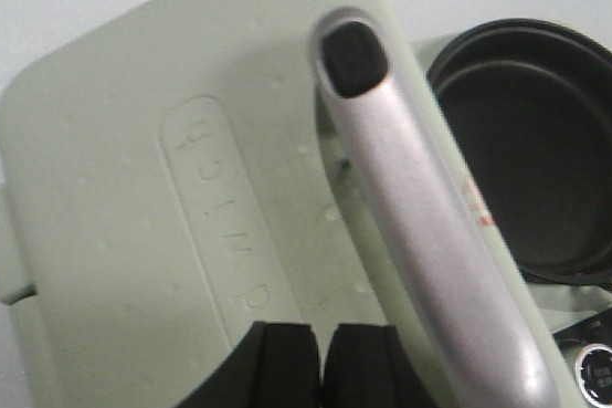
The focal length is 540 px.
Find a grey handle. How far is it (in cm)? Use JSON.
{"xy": [375, 91], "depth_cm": 12.7}
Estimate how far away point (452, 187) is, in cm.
12.4
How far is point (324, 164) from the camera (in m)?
0.162
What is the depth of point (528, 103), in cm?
35.0
